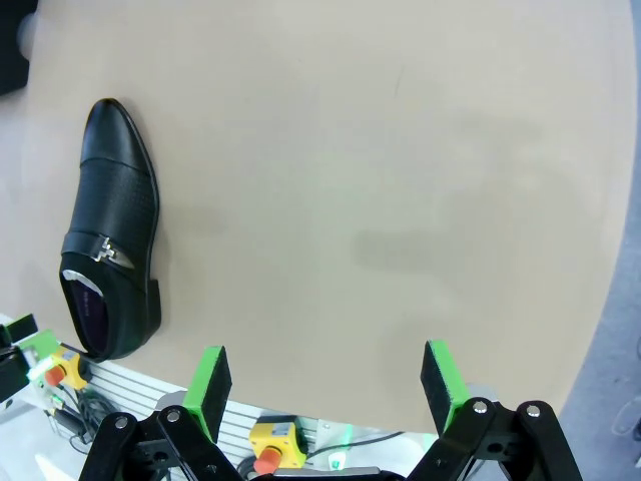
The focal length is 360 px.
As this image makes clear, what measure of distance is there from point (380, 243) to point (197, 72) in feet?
0.781

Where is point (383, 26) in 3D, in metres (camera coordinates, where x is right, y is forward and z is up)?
(0.053, 0.271, 0.190)

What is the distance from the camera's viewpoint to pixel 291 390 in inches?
15.22

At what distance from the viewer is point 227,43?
299 millimetres

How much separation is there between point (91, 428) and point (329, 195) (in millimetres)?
815

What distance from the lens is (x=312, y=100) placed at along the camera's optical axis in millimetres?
301

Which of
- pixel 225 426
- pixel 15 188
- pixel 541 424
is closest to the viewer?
pixel 541 424

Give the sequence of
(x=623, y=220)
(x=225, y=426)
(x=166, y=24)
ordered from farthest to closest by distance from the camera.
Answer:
(x=225, y=426), (x=166, y=24), (x=623, y=220)

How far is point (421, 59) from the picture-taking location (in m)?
0.273

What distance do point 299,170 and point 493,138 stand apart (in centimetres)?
17.2

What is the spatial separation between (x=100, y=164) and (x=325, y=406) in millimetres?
353

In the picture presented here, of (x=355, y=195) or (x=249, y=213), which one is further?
(x=249, y=213)

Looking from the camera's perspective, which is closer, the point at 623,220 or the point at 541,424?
the point at 541,424

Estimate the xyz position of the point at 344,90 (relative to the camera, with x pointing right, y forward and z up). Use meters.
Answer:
(0.020, 0.293, 0.134)

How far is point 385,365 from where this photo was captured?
0.356m

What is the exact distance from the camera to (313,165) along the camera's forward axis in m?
0.316

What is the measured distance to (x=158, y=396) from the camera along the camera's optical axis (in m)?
0.621

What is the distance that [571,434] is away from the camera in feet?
4.146

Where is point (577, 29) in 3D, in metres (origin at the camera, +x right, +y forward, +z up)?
(0.236, 0.231, 0.201)

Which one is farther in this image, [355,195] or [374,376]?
[374,376]

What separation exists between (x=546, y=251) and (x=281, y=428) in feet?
1.522

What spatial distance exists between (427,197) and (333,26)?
0.172m

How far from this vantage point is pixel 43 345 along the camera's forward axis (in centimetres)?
25.7
